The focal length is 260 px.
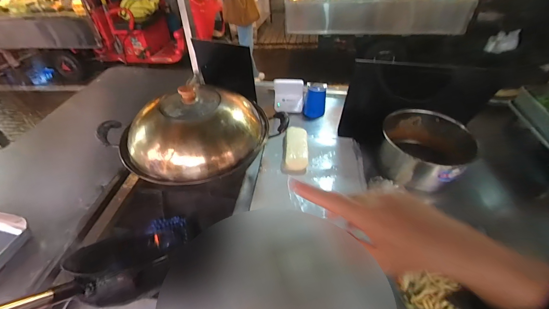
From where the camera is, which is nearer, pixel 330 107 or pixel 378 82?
pixel 378 82

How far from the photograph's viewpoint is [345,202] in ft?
0.813

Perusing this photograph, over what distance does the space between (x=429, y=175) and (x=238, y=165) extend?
19.87 inches

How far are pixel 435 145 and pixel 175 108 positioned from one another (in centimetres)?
77.9

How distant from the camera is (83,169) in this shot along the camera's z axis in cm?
110.2

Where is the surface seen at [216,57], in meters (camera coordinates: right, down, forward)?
(-0.240, -0.403, 1.080)

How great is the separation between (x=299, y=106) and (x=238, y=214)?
0.507m

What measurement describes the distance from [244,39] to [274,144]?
6.073ft

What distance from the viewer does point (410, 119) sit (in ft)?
2.651

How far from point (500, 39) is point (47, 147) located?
2660 mm

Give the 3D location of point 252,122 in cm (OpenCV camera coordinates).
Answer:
(-6.2, -8.9, 72.1)

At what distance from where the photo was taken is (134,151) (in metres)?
0.652

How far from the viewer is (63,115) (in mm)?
1018

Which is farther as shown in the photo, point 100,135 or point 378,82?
point 378,82

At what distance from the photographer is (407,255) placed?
23.5cm

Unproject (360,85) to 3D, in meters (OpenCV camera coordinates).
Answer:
(0.301, -0.241, 0.910)

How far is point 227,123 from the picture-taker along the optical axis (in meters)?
0.642

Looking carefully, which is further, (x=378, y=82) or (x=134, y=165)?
(x=378, y=82)

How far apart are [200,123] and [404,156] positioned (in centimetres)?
53.6

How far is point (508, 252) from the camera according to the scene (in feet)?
0.727

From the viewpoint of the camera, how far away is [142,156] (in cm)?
64.9

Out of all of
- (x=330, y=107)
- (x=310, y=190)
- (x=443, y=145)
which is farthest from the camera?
(x=330, y=107)

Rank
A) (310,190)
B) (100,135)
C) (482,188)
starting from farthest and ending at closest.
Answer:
(482,188), (100,135), (310,190)
